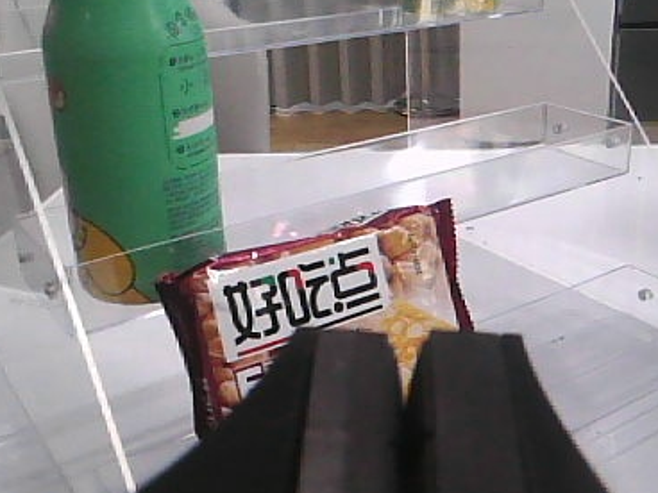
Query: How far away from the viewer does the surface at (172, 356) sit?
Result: Roughly 0.56 meters.
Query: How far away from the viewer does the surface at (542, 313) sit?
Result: Roughly 0.57 meters.
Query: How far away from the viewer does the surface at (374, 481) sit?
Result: Roughly 0.08 meters.
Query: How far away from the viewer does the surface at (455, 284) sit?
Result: Roughly 0.41 meters.
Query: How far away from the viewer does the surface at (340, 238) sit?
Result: Roughly 0.38 meters.
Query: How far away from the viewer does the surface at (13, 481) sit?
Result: Roughly 0.45 meters.
